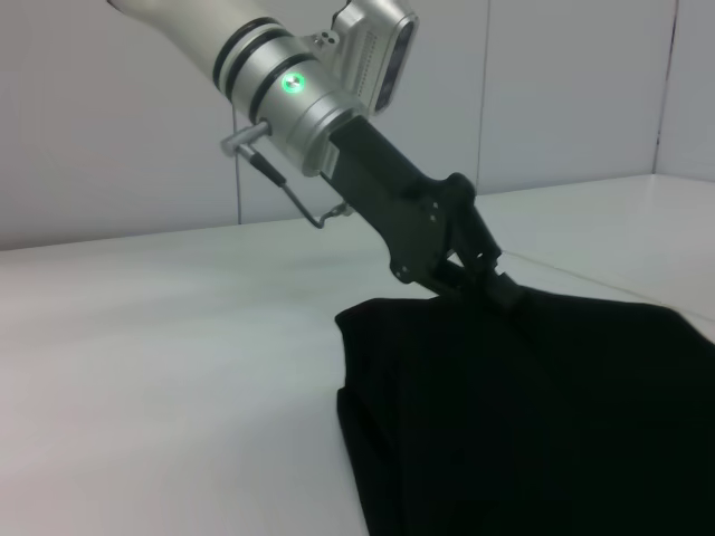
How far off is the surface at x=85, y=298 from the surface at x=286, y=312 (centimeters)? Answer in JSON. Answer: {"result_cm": 17.7}
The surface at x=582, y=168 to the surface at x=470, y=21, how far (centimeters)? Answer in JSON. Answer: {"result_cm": 34.9}
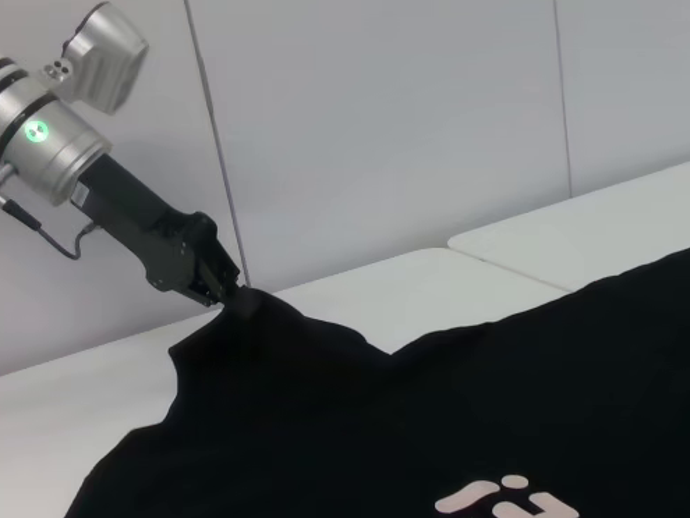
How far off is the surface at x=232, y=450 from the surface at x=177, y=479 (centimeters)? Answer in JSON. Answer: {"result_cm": 3.7}
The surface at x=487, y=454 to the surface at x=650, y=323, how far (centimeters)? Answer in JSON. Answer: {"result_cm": 19.9}
